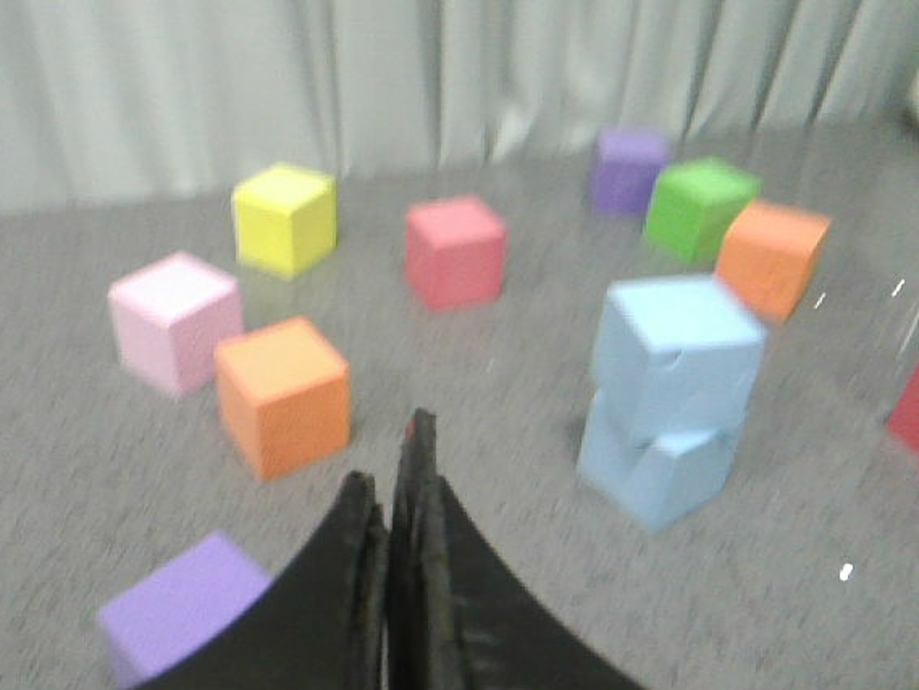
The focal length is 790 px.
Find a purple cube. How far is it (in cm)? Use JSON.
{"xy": [178, 610], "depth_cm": 32.6}
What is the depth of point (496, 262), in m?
0.618
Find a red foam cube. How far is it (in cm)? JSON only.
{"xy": [454, 235], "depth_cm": 59.9}
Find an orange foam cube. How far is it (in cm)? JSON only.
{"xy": [281, 378], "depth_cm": 45.1}
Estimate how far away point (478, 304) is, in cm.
63.5
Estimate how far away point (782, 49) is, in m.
0.923
